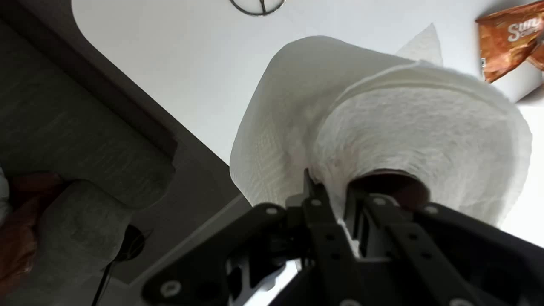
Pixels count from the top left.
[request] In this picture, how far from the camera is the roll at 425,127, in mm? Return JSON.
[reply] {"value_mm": 140}
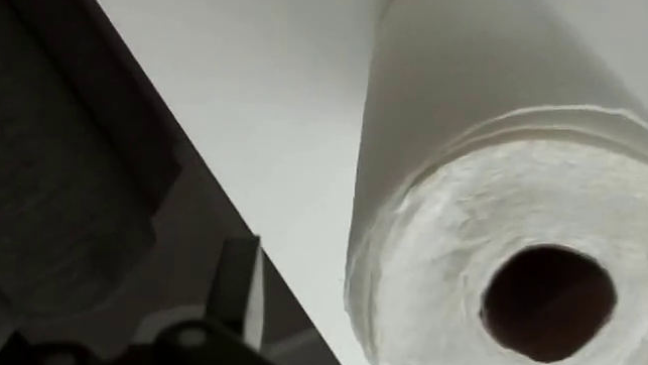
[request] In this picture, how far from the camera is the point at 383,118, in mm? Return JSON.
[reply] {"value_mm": 286}
